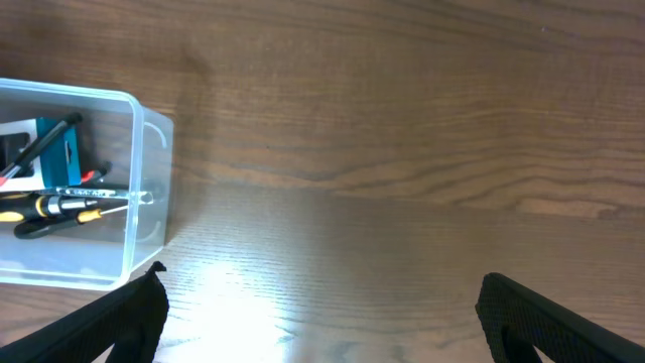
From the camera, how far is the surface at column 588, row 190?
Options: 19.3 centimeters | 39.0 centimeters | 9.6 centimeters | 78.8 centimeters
39.0 centimeters
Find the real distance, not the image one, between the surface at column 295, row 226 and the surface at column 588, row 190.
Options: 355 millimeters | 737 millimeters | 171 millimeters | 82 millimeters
355 millimeters
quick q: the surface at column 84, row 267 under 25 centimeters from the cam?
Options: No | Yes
No
